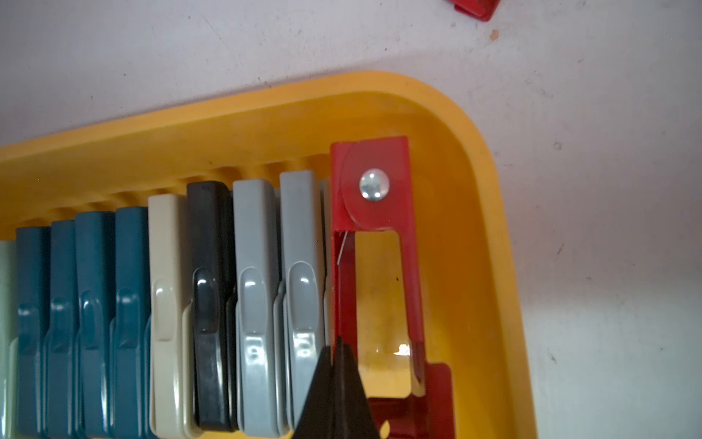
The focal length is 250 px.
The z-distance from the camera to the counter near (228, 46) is 7.7 in.
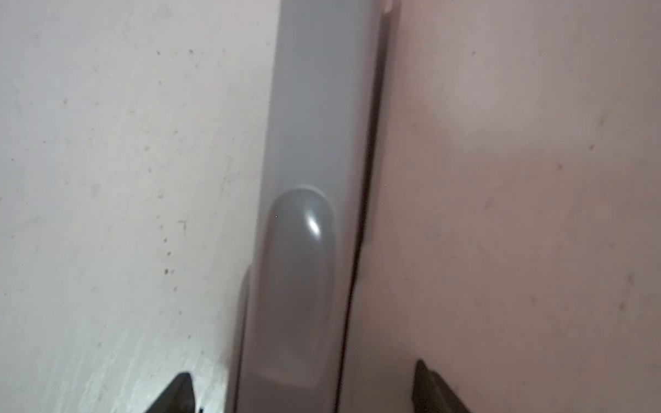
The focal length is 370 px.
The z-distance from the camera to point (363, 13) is 3.1 in.
